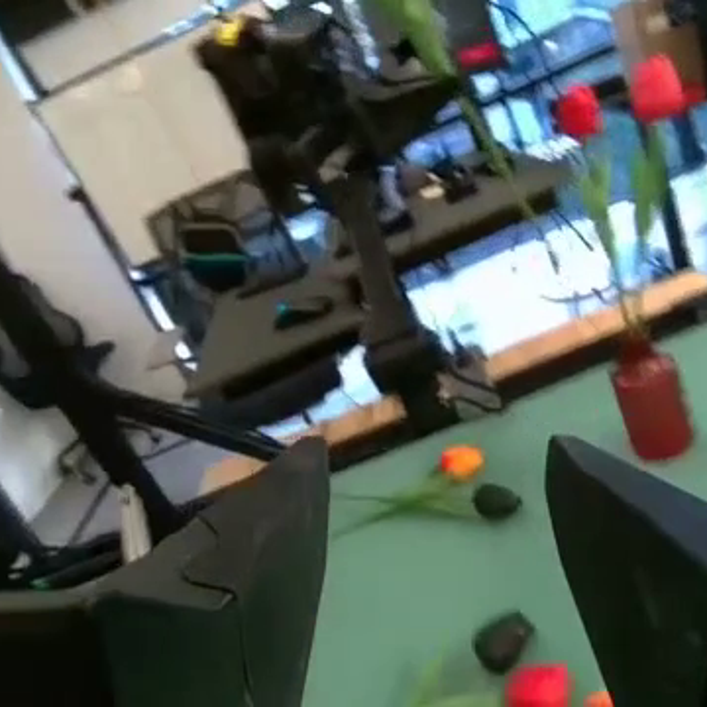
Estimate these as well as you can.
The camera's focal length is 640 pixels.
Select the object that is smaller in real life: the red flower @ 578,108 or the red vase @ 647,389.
red flower
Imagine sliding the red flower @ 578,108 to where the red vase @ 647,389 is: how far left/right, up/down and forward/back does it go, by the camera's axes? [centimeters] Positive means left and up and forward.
(-6.7, -23.6, 2.5)
